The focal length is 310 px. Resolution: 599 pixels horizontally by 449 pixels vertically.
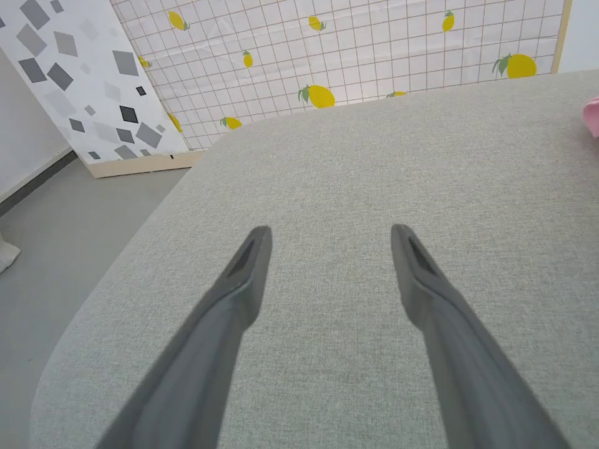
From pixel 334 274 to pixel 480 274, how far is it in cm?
10.5

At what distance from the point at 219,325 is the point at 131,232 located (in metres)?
1.163

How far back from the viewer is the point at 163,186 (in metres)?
1.266

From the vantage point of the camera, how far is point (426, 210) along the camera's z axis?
256 millimetres

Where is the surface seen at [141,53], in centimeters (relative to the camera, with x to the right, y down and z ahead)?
(-52.0, -56.4, 100.1)

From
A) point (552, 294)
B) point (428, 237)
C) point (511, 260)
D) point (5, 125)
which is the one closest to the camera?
point (552, 294)

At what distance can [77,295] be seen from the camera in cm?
92.9

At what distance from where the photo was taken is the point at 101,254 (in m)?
1.053

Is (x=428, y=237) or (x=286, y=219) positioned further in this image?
(x=286, y=219)

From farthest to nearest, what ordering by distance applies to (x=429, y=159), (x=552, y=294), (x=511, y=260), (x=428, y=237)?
1. (x=429, y=159)
2. (x=428, y=237)
3. (x=511, y=260)
4. (x=552, y=294)

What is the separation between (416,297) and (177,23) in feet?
3.657

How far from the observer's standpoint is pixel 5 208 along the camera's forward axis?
60.85 inches

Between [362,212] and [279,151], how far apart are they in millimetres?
180

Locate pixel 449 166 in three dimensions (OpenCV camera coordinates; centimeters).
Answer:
(14.6, -5.6, 28.5)

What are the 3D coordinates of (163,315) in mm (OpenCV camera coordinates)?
(-115, 77, 267)

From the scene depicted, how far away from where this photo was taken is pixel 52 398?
25.8cm

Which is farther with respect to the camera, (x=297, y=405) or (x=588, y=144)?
(x=588, y=144)

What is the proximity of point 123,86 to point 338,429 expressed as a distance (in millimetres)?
1288

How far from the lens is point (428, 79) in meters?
0.877

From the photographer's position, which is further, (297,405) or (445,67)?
(445,67)

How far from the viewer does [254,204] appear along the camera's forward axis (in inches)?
13.25

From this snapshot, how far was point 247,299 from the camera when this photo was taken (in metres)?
0.084

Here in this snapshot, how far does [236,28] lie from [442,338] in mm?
1045
